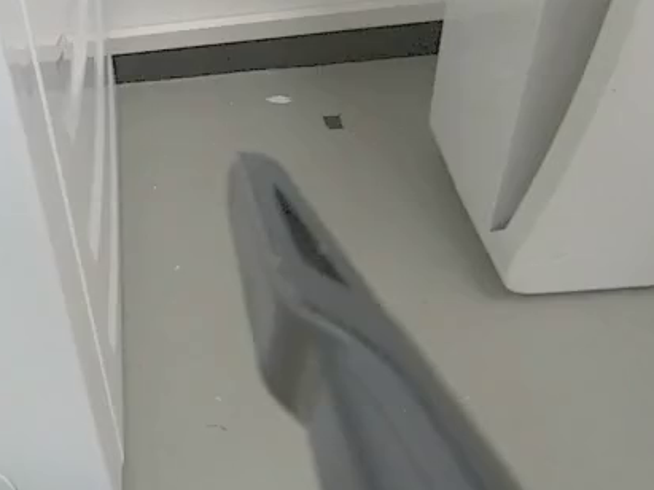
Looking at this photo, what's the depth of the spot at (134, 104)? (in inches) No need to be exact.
33 in or so.
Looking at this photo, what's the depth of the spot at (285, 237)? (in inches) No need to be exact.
4 in or so.
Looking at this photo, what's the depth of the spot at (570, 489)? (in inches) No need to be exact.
24 in or so.
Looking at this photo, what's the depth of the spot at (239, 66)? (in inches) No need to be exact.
34 in or so.
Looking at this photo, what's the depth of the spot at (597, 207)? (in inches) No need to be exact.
24 in or so.
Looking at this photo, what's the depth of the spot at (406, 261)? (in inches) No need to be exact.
28 in or so.
